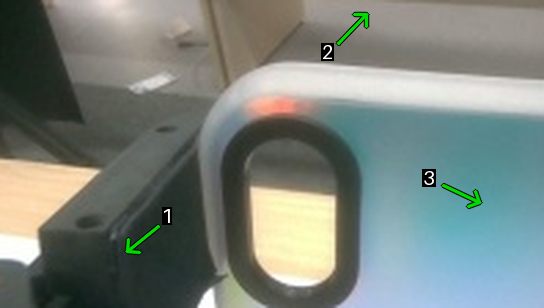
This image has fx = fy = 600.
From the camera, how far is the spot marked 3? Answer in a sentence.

The picture puts the spot marked 3 at a depth of 6.7 cm.

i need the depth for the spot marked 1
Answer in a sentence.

The estimated depth of the spot marked 1 from the camera is 7.0 cm.

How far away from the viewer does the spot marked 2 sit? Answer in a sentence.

From where the picture was taken, the spot marked 2 is about 230.1 cm away.

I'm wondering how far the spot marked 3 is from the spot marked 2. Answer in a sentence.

distance from the spot marked 2 to the spot marked 3 is roughly 232.7 cm

